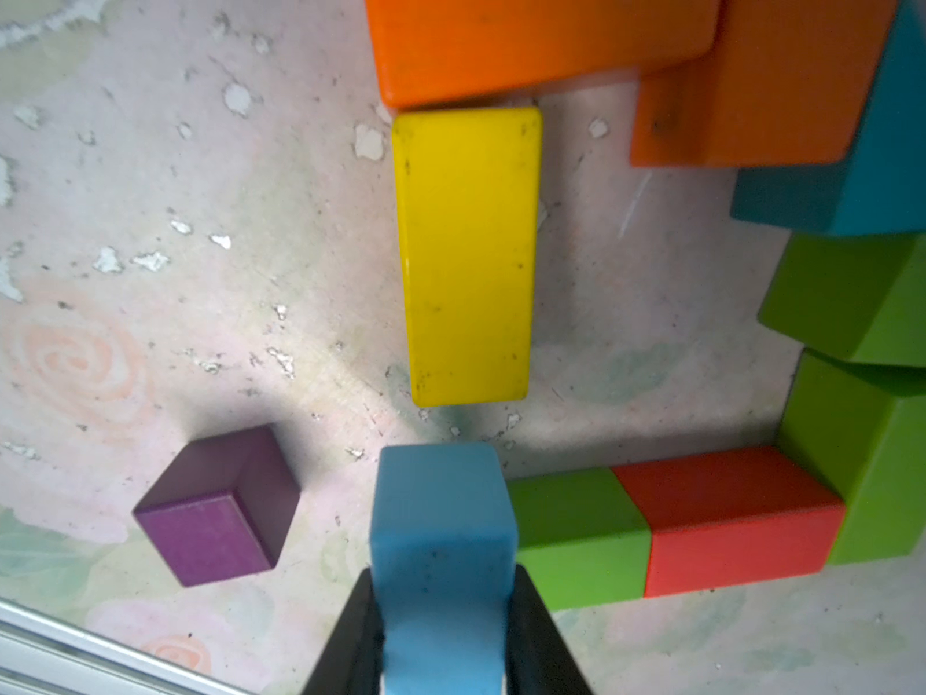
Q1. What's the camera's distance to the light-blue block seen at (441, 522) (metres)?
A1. 0.08 metres.

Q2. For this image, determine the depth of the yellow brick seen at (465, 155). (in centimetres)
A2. 7 centimetres.

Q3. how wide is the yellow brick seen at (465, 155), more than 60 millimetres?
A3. No.

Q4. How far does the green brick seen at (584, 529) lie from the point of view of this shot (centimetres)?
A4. 12 centimetres.

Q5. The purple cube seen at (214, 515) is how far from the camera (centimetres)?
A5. 10 centimetres.

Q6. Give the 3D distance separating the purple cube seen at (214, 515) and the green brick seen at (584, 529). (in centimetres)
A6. 11 centimetres.

